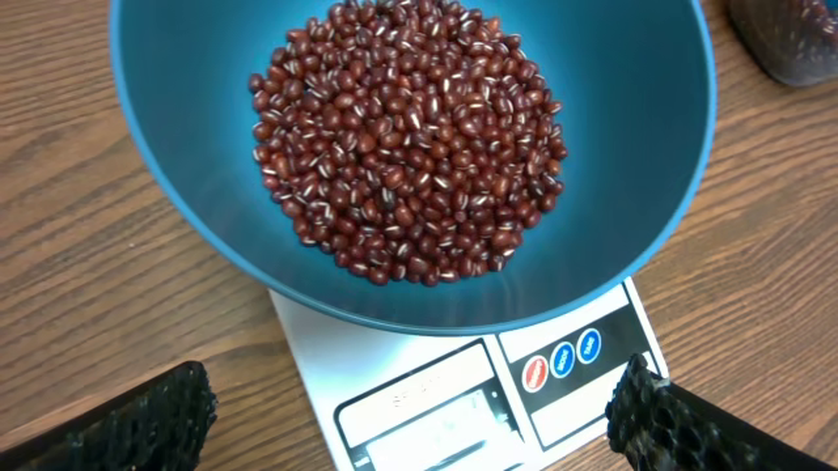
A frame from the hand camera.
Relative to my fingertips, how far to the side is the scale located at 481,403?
Right 2.6 centimetres
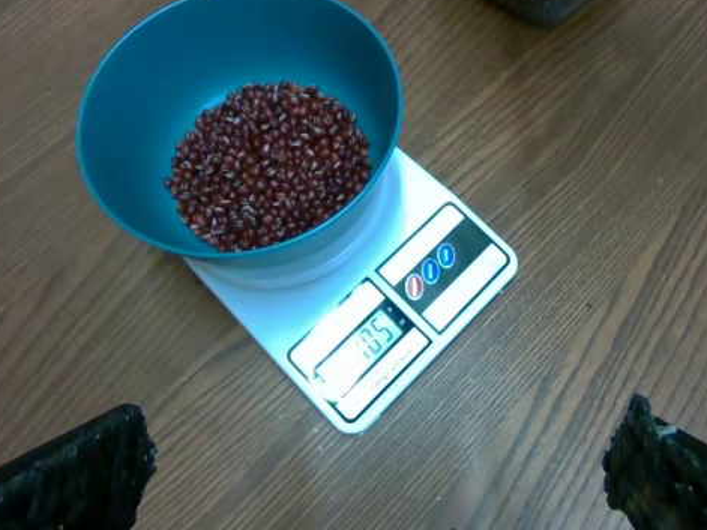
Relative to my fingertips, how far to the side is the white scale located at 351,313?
Left 2.2 centimetres
